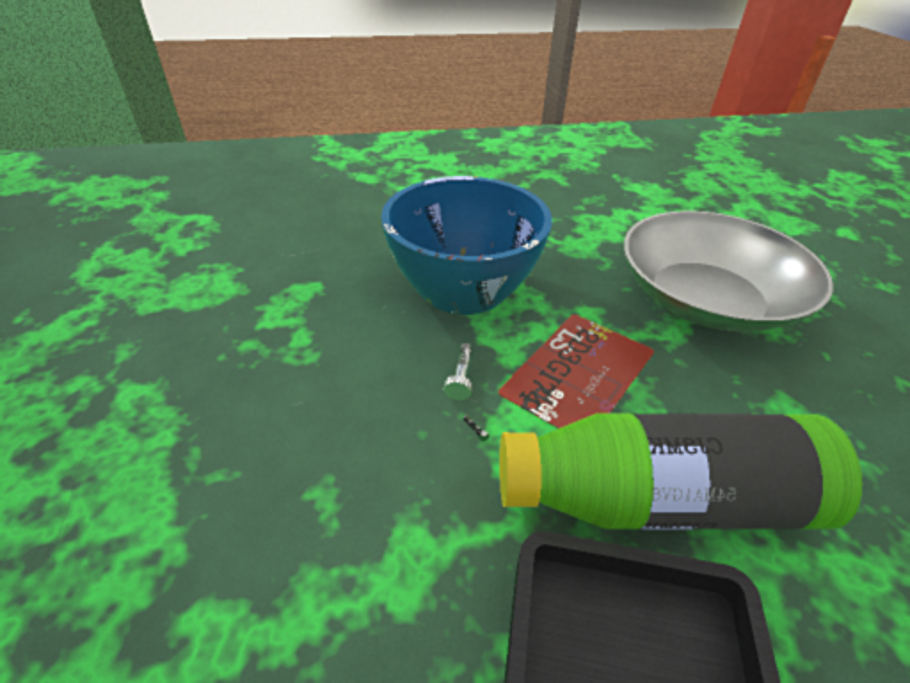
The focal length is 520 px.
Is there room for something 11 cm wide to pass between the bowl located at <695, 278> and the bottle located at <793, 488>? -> nope
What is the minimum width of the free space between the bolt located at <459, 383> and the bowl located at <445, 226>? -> 3 cm
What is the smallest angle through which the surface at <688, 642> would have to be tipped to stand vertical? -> 90 degrees
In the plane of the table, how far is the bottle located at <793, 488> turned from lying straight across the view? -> 0 degrees
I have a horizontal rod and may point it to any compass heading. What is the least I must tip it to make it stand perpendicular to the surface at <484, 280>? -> 15 degrees
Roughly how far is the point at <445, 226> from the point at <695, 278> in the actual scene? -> 17 cm
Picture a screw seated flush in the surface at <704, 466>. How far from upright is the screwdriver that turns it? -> 31 degrees
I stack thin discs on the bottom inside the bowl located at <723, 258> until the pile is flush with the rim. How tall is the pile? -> 3 cm
